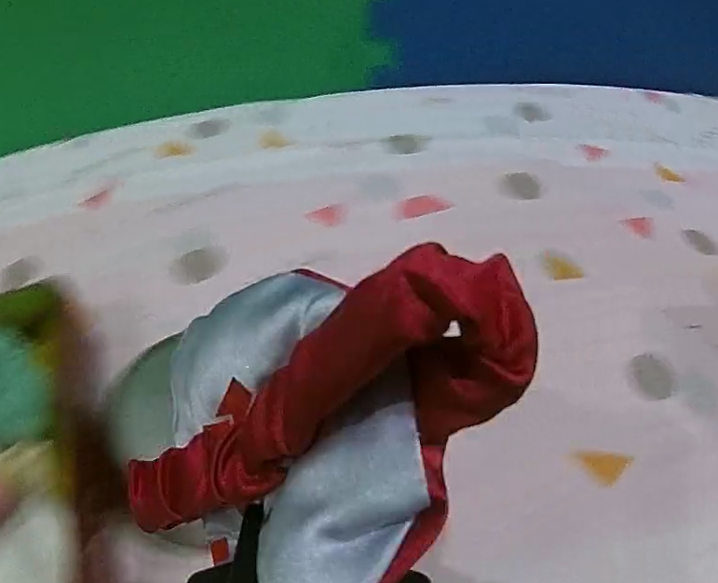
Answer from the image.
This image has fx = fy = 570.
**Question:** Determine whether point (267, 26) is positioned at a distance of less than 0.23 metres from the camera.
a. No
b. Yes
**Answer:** a

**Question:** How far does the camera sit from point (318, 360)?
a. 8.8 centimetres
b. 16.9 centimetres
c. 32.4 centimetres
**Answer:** a

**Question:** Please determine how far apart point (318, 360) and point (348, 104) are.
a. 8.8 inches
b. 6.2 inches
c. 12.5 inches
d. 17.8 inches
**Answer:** d

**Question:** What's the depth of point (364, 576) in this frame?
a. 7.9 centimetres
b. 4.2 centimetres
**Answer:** a

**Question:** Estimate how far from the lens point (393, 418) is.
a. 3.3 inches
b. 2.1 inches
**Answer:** a

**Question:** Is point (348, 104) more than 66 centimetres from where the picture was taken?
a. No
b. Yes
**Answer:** a

